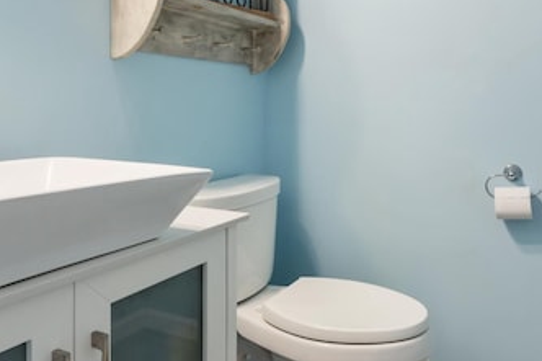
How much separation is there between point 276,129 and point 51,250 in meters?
1.40

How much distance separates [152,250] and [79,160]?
1.06 ft

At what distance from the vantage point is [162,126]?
1.62m

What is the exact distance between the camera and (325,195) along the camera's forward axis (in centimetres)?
202

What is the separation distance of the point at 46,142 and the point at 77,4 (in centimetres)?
36

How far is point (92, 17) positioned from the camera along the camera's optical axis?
1.37m

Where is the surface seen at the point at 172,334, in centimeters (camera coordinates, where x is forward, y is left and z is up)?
(104, 18, -28)

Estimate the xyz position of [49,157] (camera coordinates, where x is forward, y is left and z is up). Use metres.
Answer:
(1.21, 0.48, 0.06)

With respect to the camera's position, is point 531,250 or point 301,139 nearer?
point 531,250

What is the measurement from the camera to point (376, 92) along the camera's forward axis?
185 cm

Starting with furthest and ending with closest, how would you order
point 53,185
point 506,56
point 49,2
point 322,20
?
point 322,20
point 506,56
point 49,2
point 53,185

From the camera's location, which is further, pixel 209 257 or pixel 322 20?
pixel 322 20

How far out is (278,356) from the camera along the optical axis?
1503 mm

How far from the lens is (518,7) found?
1551 millimetres

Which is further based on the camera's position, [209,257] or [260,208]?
[260,208]

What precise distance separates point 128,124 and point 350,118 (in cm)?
82

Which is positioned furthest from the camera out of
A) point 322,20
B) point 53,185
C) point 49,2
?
point 322,20

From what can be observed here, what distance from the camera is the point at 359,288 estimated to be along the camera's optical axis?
1.64 metres

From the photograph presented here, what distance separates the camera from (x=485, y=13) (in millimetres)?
1605

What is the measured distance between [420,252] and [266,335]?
2.17ft

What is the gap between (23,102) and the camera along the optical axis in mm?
1246

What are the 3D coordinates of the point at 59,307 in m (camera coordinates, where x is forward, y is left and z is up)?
(0.81, 0.30, -0.18)

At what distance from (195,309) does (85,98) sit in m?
0.64
